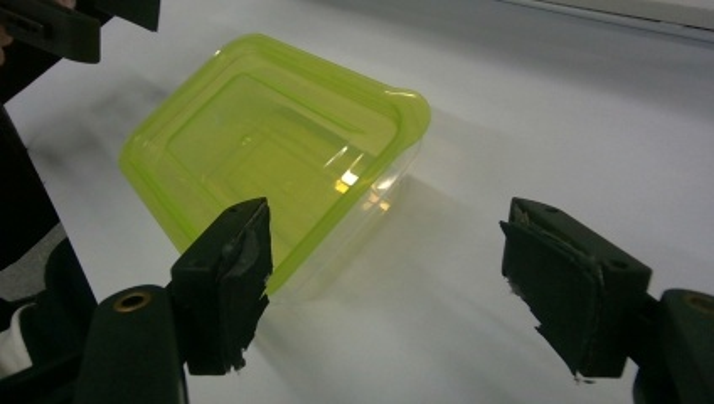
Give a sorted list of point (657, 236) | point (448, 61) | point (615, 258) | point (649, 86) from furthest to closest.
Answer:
point (448, 61)
point (649, 86)
point (657, 236)
point (615, 258)

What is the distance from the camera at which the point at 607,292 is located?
2.62 inches

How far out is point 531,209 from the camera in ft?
0.301

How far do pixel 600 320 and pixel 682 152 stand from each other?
0.442 feet

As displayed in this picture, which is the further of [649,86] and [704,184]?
[649,86]

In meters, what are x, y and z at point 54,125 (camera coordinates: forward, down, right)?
(0.351, -0.074, -0.291)

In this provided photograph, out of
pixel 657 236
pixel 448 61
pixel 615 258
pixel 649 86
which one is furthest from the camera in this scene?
pixel 448 61

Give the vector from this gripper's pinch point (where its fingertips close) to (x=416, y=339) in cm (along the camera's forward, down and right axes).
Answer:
(4.2, 5.2, 1.7)

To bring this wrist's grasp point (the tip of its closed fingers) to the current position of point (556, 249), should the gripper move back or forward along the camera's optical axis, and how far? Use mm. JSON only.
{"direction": "back", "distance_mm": 34}

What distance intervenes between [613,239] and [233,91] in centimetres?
21.2

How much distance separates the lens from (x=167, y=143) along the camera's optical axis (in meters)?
0.214

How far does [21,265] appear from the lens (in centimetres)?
124.4

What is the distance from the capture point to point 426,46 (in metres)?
0.238

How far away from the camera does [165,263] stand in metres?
0.221

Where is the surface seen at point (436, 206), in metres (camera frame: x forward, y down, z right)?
(0.181, 0.002, 0.040)

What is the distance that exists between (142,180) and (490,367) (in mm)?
194

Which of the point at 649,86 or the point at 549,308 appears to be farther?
the point at 649,86

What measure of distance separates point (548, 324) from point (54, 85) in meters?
0.507

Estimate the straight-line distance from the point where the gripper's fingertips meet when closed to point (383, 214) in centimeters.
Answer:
7.6

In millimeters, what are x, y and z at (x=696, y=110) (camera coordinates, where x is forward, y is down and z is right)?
(162, -41, 151)

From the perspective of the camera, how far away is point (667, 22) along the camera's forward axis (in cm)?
17.9

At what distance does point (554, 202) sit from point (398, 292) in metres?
0.081

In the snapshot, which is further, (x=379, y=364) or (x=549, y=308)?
(x=379, y=364)

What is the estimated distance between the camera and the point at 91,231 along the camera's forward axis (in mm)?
258

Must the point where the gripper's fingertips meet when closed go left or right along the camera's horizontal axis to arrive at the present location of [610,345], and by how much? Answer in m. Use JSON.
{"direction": "right", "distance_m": 0.041}

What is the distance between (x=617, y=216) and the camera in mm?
152

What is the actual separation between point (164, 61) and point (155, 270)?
0.220 m
